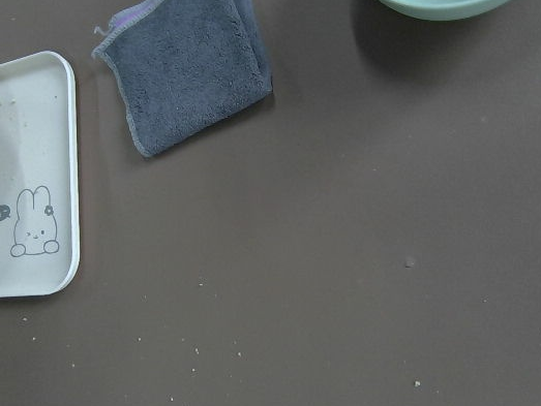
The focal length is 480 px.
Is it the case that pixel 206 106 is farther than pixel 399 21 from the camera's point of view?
Yes

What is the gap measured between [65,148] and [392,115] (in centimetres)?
28.9

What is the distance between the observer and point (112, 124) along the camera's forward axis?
16.39 inches

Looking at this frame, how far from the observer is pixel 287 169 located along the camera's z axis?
13.84 inches

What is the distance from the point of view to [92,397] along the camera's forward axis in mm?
399

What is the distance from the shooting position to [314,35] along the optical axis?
353mm

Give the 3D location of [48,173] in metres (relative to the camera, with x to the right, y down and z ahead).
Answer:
(-0.204, -0.028, 0.438)

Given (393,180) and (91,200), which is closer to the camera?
(393,180)

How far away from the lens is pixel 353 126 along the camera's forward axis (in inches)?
13.22

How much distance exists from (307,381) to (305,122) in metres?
0.184

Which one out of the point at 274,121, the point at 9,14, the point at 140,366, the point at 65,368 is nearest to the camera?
the point at 274,121

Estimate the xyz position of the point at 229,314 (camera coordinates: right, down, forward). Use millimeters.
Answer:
(-31, 84, 359)

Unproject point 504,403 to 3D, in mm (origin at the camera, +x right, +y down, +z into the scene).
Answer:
(140, 121, 286)

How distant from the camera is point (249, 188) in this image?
361 millimetres

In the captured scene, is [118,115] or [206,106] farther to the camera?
[118,115]

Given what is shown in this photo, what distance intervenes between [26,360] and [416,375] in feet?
1.118

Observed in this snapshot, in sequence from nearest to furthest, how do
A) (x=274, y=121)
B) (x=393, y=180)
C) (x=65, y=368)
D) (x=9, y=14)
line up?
(x=393, y=180) < (x=274, y=121) < (x=65, y=368) < (x=9, y=14)

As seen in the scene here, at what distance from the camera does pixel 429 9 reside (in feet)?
0.887

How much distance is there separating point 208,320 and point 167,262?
0.191 ft

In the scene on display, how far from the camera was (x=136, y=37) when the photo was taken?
1.312 ft

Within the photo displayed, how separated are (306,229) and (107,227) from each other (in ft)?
0.588

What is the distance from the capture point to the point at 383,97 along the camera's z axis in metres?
0.330

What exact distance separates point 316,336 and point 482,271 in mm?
117
